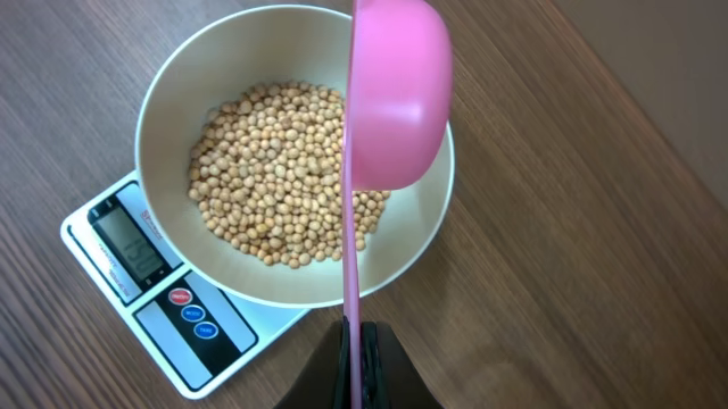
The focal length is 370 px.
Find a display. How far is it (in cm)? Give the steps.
Position in the image: (142, 261)
Opposite edges: (107, 214), (151, 273)
Size in pixels = √((151 − 107)² + (273 − 214)²) = 74 px
True size ≈ 5.0 cm
Depth = focal length × true size / size in pixels = 370 × 5.0 / 74 = 25.0 cm
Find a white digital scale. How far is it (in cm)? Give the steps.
Position in the image: (203, 330)
Opposite edges: (110, 188), (250, 360)
Size in pixels = √((250 − 110)² + (360 − 188)²) = 222 px
True size ≈ 15.1 cm
Depth = focal length × true size / size in pixels = 370 × 15.1 / 222 = 25.2 cm
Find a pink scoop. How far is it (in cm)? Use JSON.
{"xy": [400, 64], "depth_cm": 10.6}
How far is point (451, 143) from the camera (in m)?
0.211
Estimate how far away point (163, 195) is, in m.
0.191
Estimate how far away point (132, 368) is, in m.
0.249
